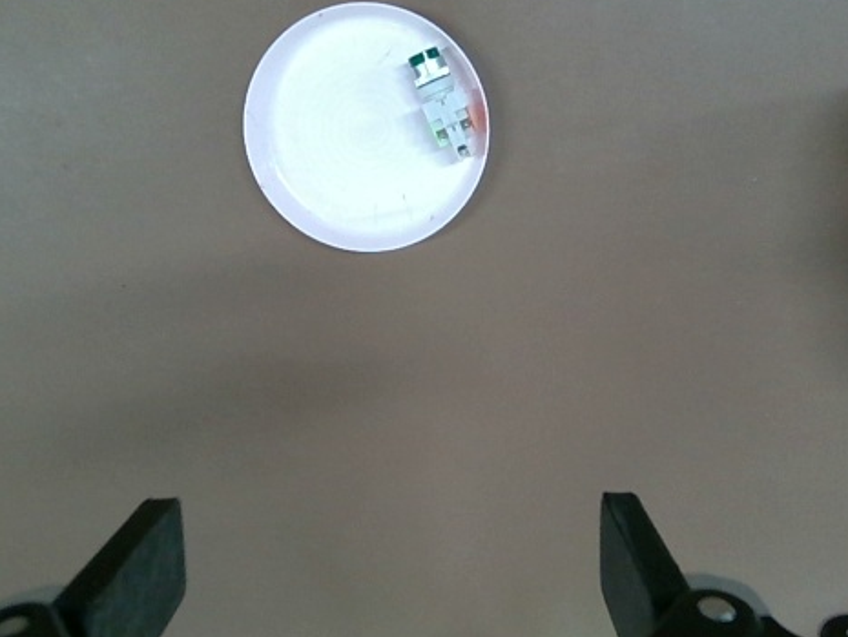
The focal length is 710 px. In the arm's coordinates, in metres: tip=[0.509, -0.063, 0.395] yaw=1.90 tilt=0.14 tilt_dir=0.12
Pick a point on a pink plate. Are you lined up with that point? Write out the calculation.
Pink plate: pixel (329, 146)
Going straight down, the gripper lands at: (442, 211)
Gap right in the picture ≈ -0.087 m
Gap up in the picture ≈ 0.052 m
Picture right, in the arm's axes = (cos(yaw), sin(yaw)) = (cos(1.90), sin(1.90)) = (-0.323, 0.946)
Picture up, in the arm's axes = (-sin(yaw), cos(yaw)) = (-0.946, -0.323)
Move = gap right * picture right + gap up * picture up = -0.087 * (-0.323, 0.946) + 0.052 * (-0.946, -0.323) = (-0.021, -0.099) m
Goal = tip + move = (0.509, -0.063) + (-0.021, -0.099) = (0.488, -0.162) m
Distance to move = sqrt((-0.021)^2 + (-0.099)^2) = 0.101 m
Lined up (within 0.02 m)? 0.101 >= 0.02, so no
